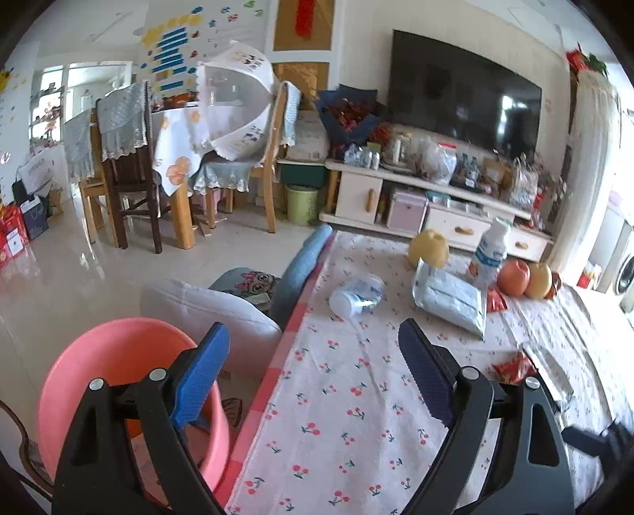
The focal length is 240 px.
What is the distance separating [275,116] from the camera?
1.106 metres

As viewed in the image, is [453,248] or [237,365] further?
[453,248]

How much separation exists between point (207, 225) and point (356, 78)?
1400 millimetres

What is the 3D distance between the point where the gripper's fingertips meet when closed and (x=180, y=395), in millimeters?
82

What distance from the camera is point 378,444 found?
0.170 m

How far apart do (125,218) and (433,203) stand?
199.6cm

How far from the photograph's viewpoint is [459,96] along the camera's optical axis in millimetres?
1117

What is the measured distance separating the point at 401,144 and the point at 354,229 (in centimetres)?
61.0

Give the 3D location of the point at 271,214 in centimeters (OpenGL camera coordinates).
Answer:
(-25.0, 27.0, -143.1)

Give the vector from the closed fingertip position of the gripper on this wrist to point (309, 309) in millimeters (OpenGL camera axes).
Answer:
(-5, -33, -193)

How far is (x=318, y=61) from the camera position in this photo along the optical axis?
1240 millimetres

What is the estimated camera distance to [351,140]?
51.72 inches

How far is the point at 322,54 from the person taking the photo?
3.950ft

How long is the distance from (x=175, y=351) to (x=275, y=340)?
125 mm

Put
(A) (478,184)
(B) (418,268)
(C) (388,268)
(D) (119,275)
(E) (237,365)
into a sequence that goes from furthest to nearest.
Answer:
1. (A) (478,184)
2. (D) (119,275)
3. (C) (388,268)
4. (B) (418,268)
5. (E) (237,365)

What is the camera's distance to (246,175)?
4.140 feet

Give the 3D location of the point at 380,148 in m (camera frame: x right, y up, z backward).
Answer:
(0.422, 0.689, -1.363)

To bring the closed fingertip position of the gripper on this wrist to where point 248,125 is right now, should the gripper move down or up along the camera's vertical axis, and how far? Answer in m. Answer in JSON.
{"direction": "up", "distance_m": 0.684}

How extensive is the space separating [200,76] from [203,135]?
299mm

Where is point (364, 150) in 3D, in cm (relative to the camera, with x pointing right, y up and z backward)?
(29.2, 62.1, -127.2)

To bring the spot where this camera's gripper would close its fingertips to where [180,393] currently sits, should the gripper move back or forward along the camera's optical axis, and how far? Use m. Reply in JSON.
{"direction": "back", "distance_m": 0.070}

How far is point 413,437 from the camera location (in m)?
0.174

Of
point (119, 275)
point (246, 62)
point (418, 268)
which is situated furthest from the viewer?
point (119, 275)

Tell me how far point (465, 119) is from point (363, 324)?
1653 mm

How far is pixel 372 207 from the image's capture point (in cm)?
139.9

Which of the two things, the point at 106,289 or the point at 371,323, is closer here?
the point at 371,323

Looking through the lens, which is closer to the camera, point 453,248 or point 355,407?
point 355,407
